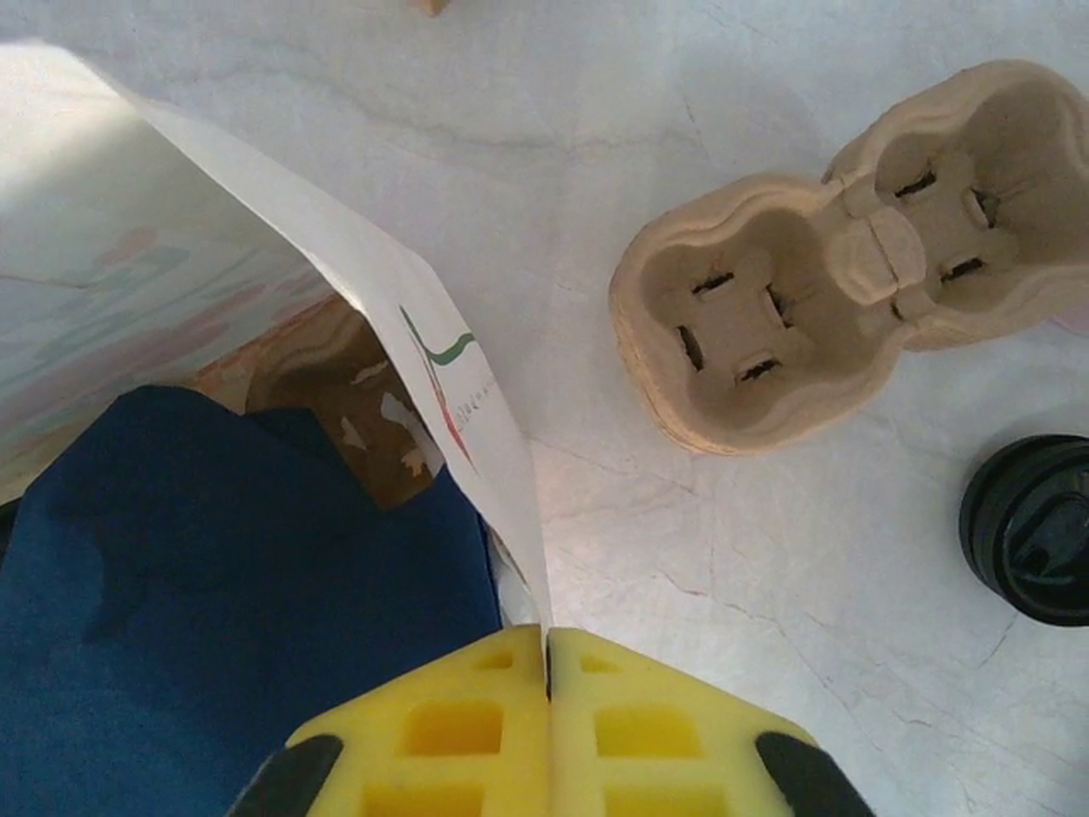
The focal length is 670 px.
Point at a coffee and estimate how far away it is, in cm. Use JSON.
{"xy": [1030, 530], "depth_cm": 32.9}
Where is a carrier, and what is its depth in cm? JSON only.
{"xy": [851, 256], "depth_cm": 27.1}
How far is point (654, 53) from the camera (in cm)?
35.7
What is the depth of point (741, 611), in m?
0.35
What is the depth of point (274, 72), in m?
0.35
